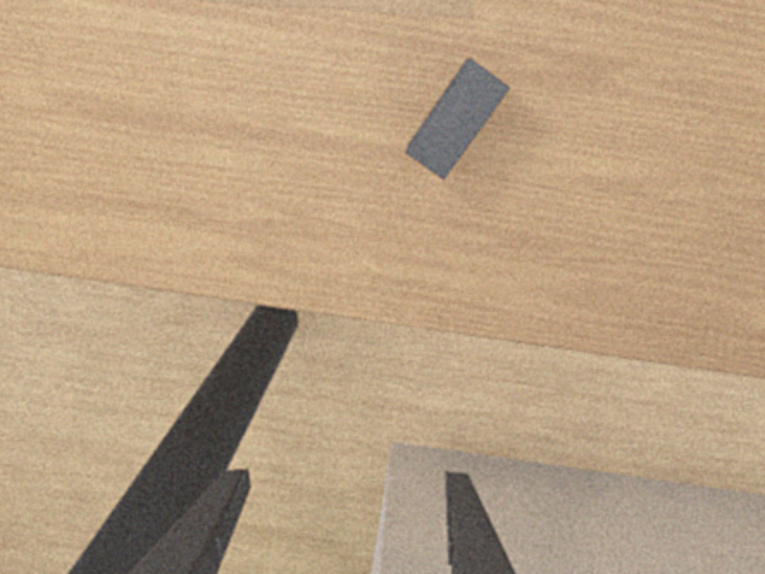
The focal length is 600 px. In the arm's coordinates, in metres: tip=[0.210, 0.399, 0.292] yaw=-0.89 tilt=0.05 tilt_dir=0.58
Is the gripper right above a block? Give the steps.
Block: pixel (457, 118)
Where the gripper would land: (398, 217)
Error right in the image ≈ 0.039 m
Error up in the image ≈ 0.072 m
Image right, in the arm's axes = (cos(yaw), sin(yaw)) = (cos(-0.89), sin(-0.89)) = (0.629, -0.777)
Image up, in the arm's axes = (-sin(yaw), cos(yaw)) = (0.777, 0.629)
Move = error right * image right + error up * image up = 0.039 * (0.629, -0.777) + 0.072 * (0.777, 0.629) = (0.080, 0.015) m
New position = tip + move = (0.210, 0.399) + (0.080, 0.015) = (0.290, 0.414) m
Distance to move = sqrt(0.080^2 + 0.015^2) = 0.081 m
Lined up (within 0.02 m)? 0.081 >= 0.02, so no
